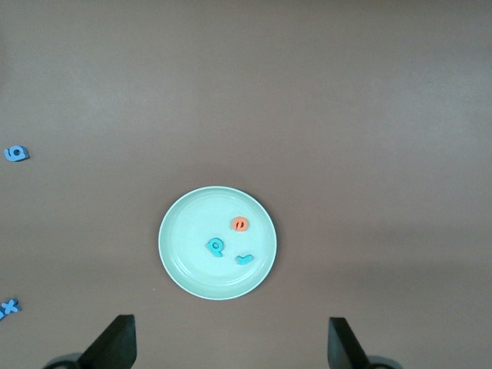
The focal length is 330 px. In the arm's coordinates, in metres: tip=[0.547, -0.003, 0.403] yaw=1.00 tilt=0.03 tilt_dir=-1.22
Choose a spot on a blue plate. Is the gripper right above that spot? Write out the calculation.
Blue plate: pixel (217, 258)
Spot straight below the gripper: (251, 208)
Error right in the picture ≈ -0.062 m
Error up in the picture ≈ -0.089 m
Picture right, in the arm's axes = (cos(yaw), sin(yaw)) = (cos(1.00), sin(1.00)) = (0.540, 0.841)
Picture up, in the arm's axes = (-sin(yaw), cos(yaw)) = (-0.841, 0.540)
Move = error right * picture right + error up * picture up = -0.062 * (0.540, 0.841) + (-0.089) * (-0.841, 0.540) = (0.041, -0.100) m
Target = tip + move = (0.547, -0.003) + (0.041, -0.100) = (0.588, -0.103) m
Length of the move = sqrt(0.041^2 + (-0.100)^2) = 0.108 m
Lined up (within 0.02 m)? 0.108 >= 0.02, so no
